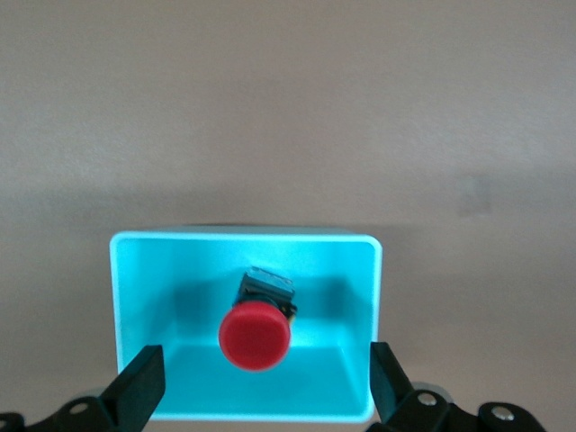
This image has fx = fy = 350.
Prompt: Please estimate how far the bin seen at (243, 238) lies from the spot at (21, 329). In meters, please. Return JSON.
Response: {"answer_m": 0.213}

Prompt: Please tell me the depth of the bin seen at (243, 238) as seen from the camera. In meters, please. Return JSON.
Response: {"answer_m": 0.188}

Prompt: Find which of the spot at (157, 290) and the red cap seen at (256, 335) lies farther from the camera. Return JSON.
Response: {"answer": "spot at (157, 290)"}

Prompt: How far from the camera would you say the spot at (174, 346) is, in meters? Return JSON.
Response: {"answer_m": 0.257}

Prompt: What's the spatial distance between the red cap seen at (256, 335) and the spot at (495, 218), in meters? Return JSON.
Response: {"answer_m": 0.193}

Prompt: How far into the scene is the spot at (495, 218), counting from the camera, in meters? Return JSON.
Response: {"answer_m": 0.254}

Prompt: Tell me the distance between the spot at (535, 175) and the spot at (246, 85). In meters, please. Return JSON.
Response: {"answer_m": 0.217}

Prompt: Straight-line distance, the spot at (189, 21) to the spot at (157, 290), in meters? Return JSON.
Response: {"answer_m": 0.185}

